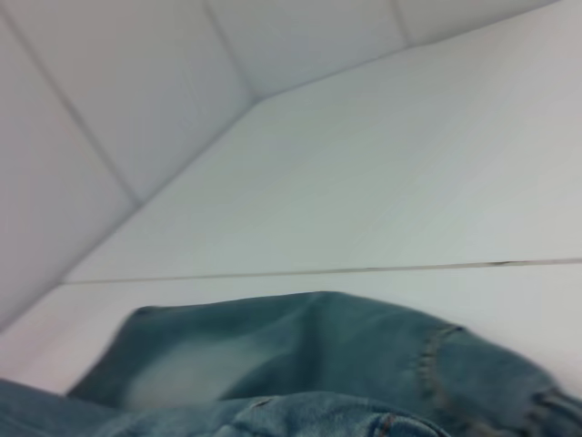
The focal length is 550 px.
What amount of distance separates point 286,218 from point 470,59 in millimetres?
356

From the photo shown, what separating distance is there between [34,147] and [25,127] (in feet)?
0.10

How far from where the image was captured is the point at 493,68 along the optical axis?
2.259 ft

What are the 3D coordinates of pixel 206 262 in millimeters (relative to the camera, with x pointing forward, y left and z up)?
(639, 105, -50)

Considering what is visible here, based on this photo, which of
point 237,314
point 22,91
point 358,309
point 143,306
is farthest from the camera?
point 22,91

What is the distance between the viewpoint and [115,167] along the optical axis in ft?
3.09

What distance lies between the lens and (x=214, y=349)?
1.540 ft

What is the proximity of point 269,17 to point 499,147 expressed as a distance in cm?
62.6

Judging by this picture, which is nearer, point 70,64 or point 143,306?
point 143,306

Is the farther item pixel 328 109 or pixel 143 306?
pixel 328 109

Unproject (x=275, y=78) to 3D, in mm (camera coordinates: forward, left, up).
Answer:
(1097, 42, 280)

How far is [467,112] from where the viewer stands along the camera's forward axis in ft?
2.03

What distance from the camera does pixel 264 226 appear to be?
2.105 ft

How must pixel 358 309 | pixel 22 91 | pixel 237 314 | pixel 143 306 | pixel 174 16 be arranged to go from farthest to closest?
pixel 174 16 > pixel 22 91 > pixel 143 306 > pixel 237 314 > pixel 358 309

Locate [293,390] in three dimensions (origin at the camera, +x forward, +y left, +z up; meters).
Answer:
(0.369, 0.002, -0.114)

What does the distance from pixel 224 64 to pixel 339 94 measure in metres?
0.30

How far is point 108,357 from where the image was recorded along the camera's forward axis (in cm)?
56.1

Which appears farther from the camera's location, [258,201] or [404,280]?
[258,201]

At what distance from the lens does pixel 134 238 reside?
0.85 meters

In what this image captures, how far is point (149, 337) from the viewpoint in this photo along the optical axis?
1.785 ft

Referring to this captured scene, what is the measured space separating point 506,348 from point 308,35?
0.80 m

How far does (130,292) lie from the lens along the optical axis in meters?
0.68

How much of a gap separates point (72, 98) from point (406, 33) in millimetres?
552
